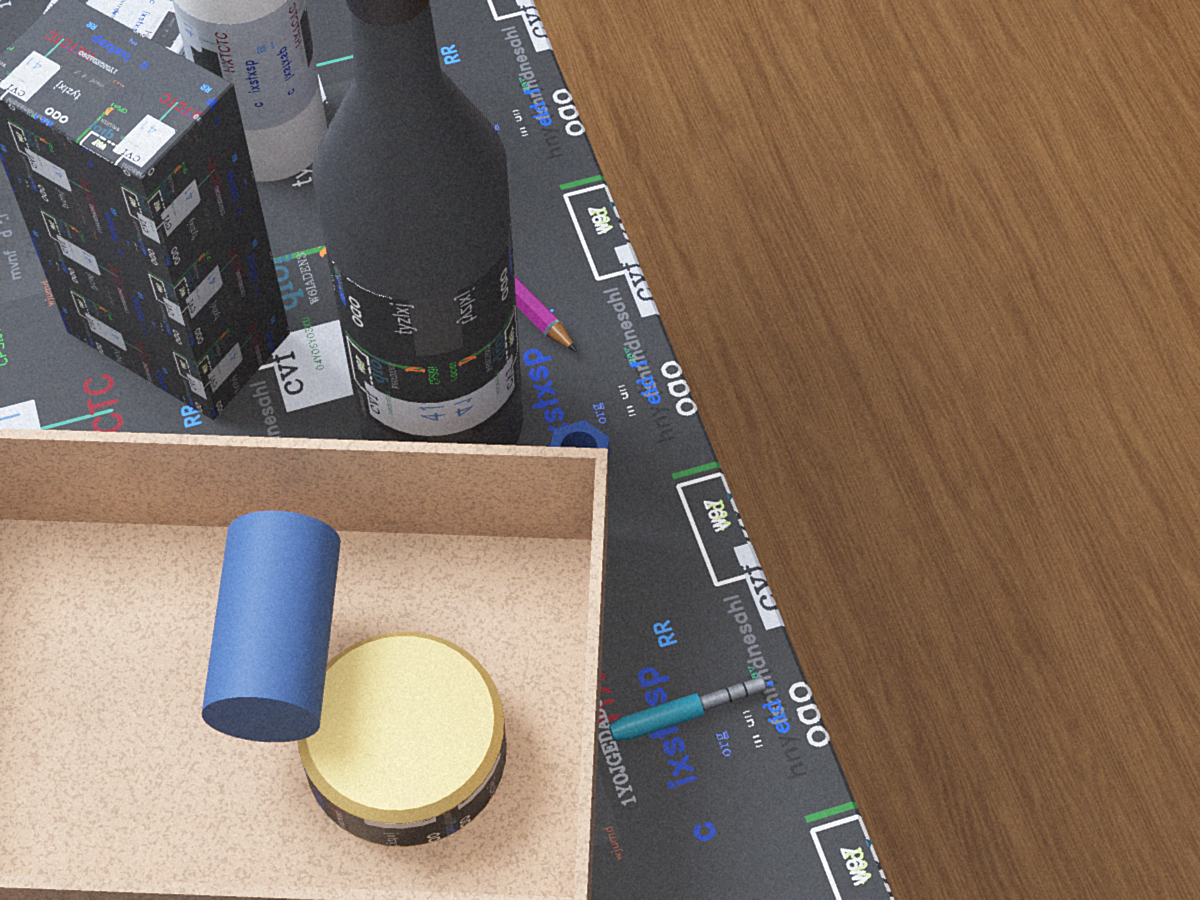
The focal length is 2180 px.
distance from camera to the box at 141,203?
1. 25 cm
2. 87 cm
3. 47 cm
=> 2
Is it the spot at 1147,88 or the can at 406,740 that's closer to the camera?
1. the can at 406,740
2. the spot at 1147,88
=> 1
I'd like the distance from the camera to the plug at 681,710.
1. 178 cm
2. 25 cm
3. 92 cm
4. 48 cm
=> 3
